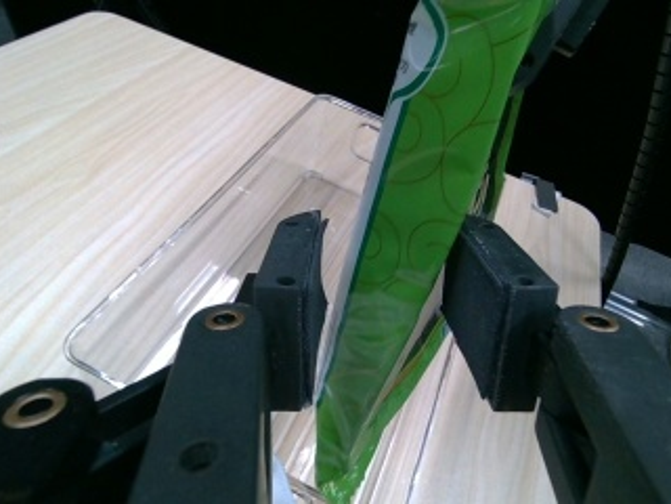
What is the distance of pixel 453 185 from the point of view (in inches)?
3.82

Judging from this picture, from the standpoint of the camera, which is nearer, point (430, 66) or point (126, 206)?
point (430, 66)

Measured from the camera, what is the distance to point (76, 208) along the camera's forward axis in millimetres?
334

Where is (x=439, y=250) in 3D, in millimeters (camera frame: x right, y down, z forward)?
(22, 0, 94)

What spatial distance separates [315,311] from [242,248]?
0.259 m

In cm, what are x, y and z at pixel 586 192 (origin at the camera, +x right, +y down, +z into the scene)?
(59.3, -14.1, 104.7)

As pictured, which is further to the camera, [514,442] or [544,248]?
[544,248]

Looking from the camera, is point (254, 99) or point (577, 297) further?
point (254, 99)

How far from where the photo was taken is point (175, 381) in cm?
6.1

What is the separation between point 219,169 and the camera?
39.1 centimetres

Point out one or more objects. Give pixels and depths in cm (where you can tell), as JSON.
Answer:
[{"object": "clear plastic tray", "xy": [191, 284]}, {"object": "packet", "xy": [414, 208], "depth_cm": 10.0}]

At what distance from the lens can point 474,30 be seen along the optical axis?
0.083m

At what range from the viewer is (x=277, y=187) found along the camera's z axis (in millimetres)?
390

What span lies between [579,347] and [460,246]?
0.111 feet

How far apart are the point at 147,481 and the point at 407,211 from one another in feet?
0.236

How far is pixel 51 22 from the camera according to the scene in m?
1.143

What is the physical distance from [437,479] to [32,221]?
314 millimetres

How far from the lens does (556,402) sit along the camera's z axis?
0.075 meters
